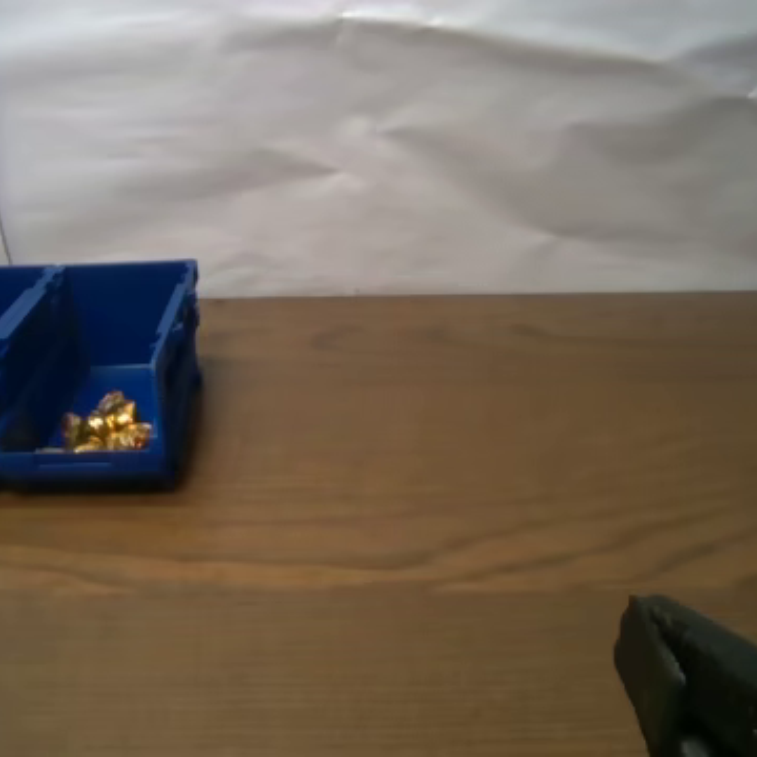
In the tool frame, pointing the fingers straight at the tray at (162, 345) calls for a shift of 8 cm left and 8 cm down.
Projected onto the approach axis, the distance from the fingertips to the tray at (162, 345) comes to 26 cm.
